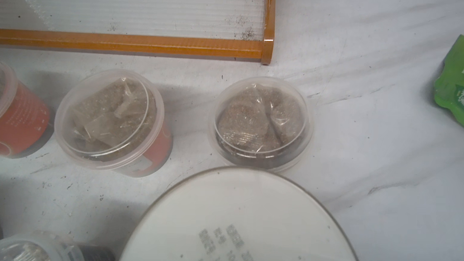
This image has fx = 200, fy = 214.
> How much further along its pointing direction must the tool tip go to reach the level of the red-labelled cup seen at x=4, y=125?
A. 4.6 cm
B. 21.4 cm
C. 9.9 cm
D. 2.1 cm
C
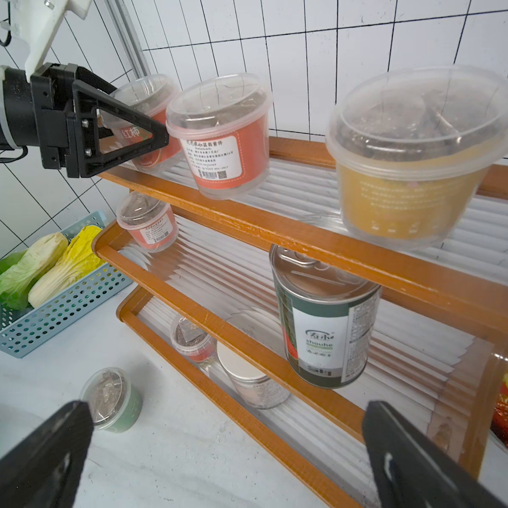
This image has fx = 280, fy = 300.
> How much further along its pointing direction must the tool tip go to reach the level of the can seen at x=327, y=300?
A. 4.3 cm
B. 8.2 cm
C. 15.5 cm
B
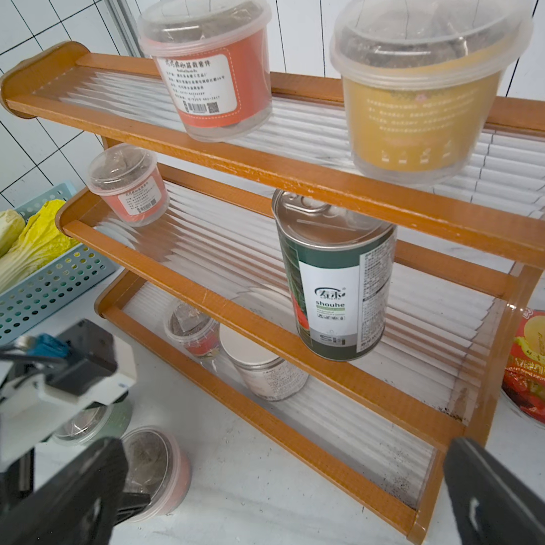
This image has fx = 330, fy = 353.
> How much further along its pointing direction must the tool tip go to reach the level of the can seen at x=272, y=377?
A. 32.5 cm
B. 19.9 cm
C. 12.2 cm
B
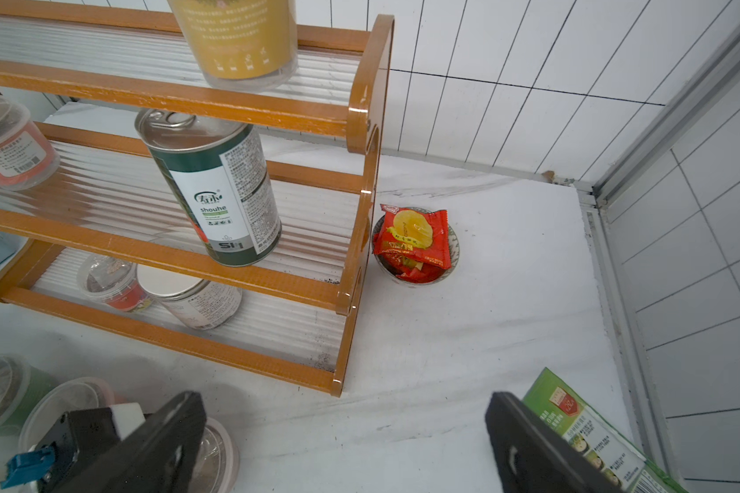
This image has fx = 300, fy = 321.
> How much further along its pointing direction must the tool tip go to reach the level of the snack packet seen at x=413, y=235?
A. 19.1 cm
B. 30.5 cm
B
